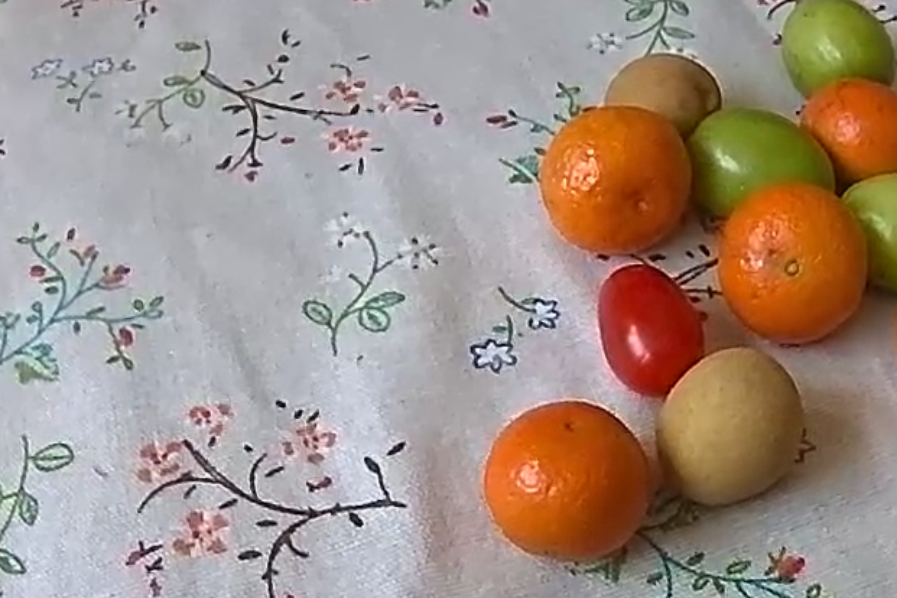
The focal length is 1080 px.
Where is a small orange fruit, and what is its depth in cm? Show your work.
Pixel: (564, 480)
Opposite edges: (483, 481), (653, 481)
Size in the image = 653 − 483 = 170 px
True size ≈ 3.0 cm
Distance from the camera = focal length × true size ÷ size in the image = 1080 × 3.0 ÷ 170 = 19.1 cm
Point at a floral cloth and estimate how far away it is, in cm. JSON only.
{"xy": [243, 68], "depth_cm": 29.2}
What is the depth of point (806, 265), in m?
0.204
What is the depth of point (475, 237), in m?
0.249
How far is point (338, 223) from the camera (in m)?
0.257
